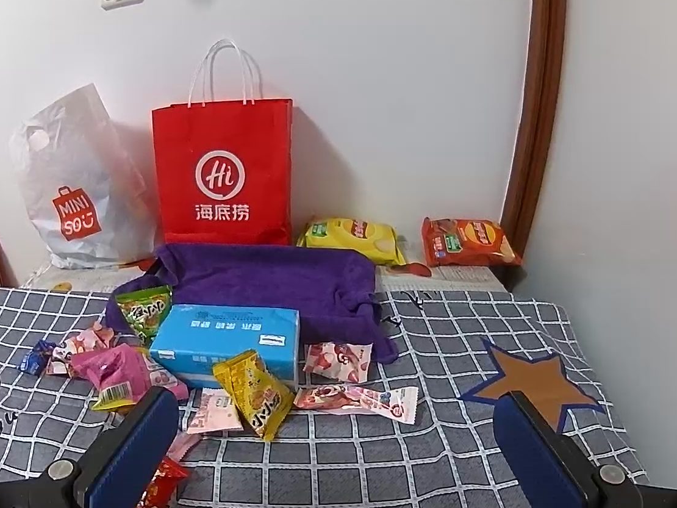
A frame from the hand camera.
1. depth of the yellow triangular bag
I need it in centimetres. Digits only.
33.1
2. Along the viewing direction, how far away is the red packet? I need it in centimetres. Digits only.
25.2
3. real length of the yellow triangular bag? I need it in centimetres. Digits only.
8.2
